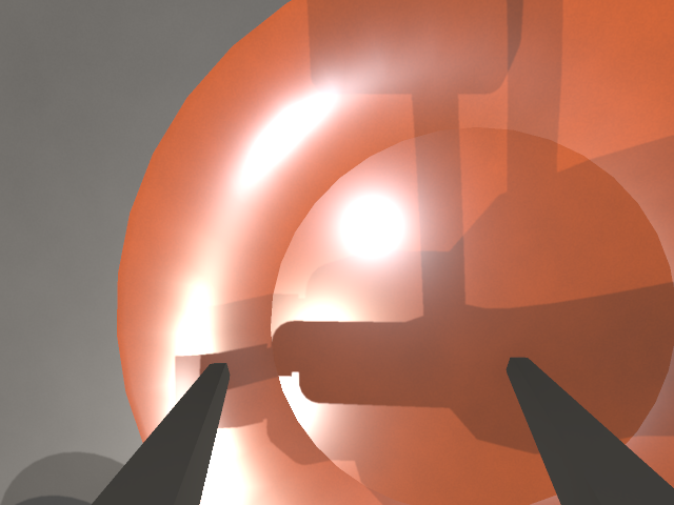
> Is point (648, 85) in excess of 3in from the lens?
yes
> depth of point (130, 175)
about 5.6in
> Estimate depth: the plate at pixel (411, 246).
about 5.3in
> Need depth of point (361, 2) from the camera.
about 4.7in
